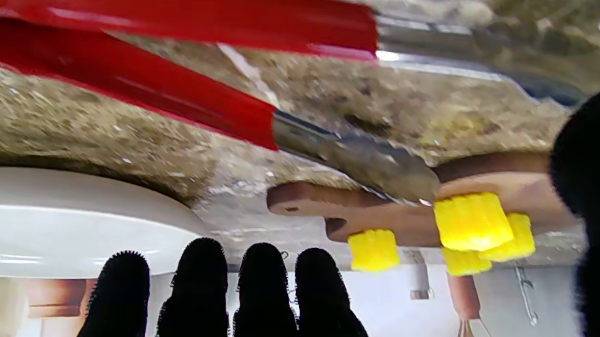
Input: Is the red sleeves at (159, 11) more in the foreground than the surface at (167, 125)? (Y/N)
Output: Y
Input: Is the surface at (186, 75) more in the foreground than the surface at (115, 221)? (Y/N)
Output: Y
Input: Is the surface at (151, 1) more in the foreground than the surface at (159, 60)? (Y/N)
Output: Y
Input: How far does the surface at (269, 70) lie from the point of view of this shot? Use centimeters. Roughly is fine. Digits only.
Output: 16
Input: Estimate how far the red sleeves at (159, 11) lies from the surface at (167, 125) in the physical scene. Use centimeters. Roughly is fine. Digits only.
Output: 10
